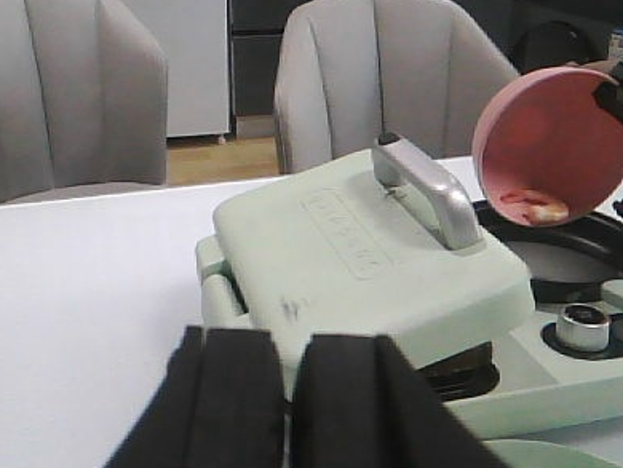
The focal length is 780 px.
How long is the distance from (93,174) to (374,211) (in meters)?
1.346

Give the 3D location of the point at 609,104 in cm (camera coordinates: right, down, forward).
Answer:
(22.3, -9.7, 59.0)

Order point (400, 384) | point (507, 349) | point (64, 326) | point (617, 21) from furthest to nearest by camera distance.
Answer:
point (617, 21) → point (64, 326) → point (507, 349) → point (400, 384)

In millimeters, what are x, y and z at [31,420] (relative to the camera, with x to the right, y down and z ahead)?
(-195, 130, 552)

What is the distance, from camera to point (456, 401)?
48.1cm

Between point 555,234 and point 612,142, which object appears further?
point 555,234

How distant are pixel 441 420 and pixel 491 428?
0.428m

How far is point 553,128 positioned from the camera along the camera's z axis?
0.646 metres

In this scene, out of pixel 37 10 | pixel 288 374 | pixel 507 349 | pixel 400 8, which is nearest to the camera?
pixel 288 374

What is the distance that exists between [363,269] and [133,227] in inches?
16.25

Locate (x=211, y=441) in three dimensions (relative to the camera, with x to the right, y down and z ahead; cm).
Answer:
(-1.1, 2.3, 8.8)

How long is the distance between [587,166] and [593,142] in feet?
0.069

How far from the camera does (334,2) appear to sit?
1.478m

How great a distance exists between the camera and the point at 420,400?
95 mm

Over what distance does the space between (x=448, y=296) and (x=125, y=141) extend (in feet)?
4.628

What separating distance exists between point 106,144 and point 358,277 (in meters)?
1.379

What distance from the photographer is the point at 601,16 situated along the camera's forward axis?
2144 millimetres

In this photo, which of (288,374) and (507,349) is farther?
(507,349)

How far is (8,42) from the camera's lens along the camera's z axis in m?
1.645

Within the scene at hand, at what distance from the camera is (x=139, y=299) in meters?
0.708

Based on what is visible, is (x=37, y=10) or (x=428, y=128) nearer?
(x=428, y=128)

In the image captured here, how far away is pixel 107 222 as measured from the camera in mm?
860

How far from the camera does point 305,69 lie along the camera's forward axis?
1417 mm
